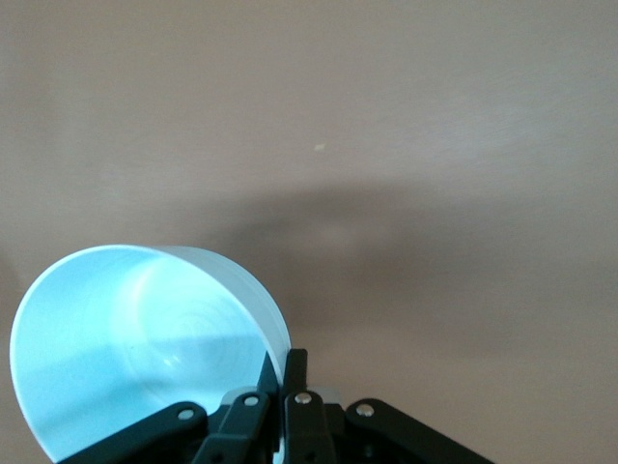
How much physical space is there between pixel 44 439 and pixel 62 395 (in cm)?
1.7

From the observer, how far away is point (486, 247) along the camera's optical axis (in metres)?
0.278

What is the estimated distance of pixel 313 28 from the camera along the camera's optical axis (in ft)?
0.941

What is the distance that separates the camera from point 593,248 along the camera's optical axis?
26.1 centimetres

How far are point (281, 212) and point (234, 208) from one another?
0.043m

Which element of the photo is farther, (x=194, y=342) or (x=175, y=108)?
(x=175, y=108)

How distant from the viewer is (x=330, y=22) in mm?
283

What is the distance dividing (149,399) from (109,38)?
0.309m

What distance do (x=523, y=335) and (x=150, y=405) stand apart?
0.856ft

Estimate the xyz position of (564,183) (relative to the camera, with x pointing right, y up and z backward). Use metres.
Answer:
(0.177, 0.035, -0.260)

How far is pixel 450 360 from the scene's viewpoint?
11.73 inches

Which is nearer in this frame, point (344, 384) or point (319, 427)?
point (319, 427)

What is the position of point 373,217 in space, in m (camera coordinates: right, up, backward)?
(0.049, 0.012, -0.297)

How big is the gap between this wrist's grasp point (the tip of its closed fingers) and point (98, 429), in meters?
0.094

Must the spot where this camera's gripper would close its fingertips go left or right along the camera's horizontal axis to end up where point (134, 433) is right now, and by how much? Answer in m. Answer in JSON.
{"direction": "left", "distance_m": 0.037}

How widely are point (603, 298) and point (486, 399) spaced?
4.52 inches

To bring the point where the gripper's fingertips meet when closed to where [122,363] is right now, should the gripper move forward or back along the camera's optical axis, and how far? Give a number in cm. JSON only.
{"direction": "forward", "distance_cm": 3.2}

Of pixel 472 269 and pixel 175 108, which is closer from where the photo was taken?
pixel 472 269

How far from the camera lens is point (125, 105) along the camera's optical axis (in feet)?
1.105

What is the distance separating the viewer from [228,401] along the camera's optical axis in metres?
0.128

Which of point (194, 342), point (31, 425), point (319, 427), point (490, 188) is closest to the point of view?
point (319, 427)

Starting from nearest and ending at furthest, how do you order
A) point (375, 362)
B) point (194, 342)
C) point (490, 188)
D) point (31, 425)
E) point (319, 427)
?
point (319, 427) < point (31, 425) < point (194, 342) < point (490, 188) < point (375, 362)

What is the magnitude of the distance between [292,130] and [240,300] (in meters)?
0.193

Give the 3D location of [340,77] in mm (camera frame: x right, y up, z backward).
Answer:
(22, 120, -287)

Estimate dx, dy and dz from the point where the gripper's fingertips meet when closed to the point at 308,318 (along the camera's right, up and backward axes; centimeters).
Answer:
(0.8, -1.4, -16.0)

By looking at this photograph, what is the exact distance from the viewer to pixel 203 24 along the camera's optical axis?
0.308 metres

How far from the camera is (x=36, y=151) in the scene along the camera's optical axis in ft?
1.208
